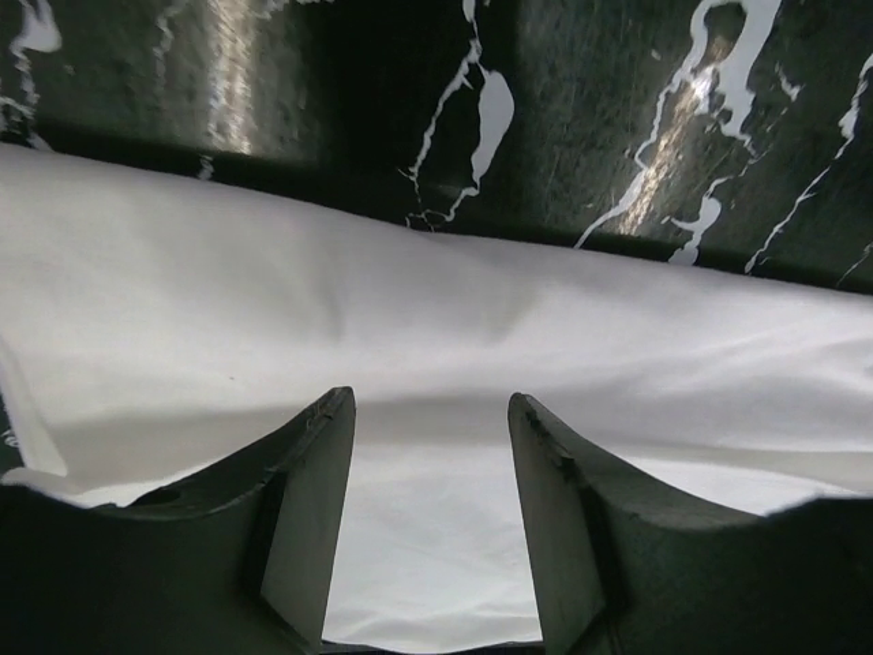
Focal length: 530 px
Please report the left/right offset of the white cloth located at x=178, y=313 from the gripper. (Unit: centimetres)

7.5 to the left

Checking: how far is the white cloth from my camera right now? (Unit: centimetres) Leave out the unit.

15.5

